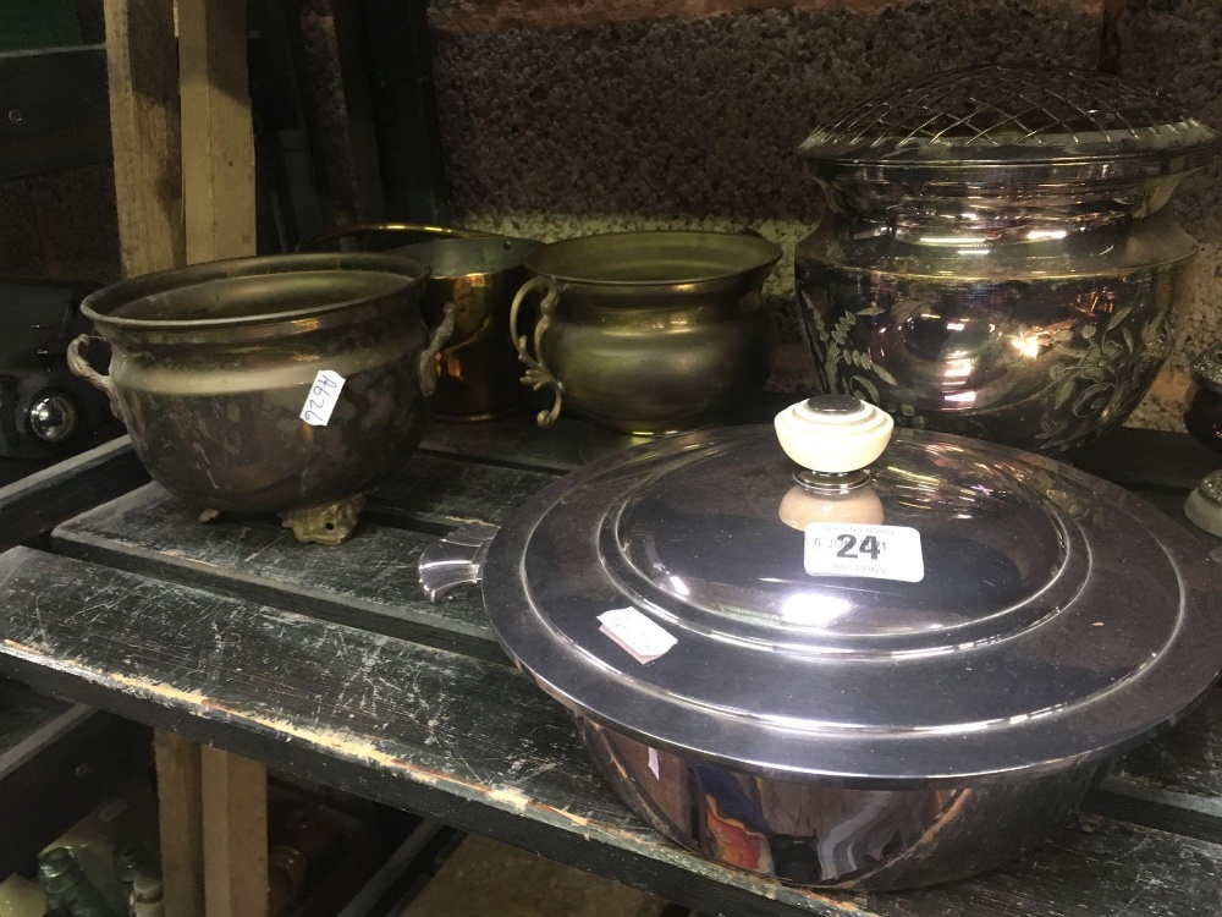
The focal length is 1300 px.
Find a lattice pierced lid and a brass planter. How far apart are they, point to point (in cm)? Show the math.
Lattice pierced lid: pixel (1014, 125), depth ≈ 60.0 cm
Brass planter: pixel (263, 379), depth ≈ 64.5 cm
Offset across the image ≈ 37.6 cm
Depth offset = 64.5 − 60.0 = 4.5 cm
Total distance = √(offset across the image² + depth offset²) = √(37.6² + 4.5²) = 37.9 cm
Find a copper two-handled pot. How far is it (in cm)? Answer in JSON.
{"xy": [647, 327], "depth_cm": 73.3}
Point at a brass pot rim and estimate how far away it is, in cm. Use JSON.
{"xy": [247, 269], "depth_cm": 74.5}
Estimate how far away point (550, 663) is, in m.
0.487
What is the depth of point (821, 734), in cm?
45.3
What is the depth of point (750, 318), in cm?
75.4
